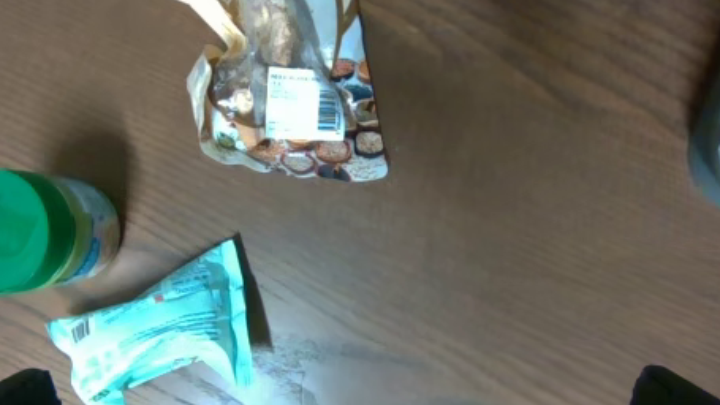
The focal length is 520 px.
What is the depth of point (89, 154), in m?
0.344
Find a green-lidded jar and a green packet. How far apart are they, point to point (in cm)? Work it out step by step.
Green-lidded jar: pixel (24, 225), depth: about 25.8 cm
Green packet: pixel (179, 326), depth: about 29.0 cm
Offset across the image: about 9.1 cm
Depth offset = 29.0 - 25.8 = 3.2 cm
Straight-line distance = sqrt(offset across the image^2 + depth offset^2) = sqrt(9.1^2 + 3.2^2) = 9.6 cm
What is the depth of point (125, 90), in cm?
34.2
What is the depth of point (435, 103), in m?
0.321
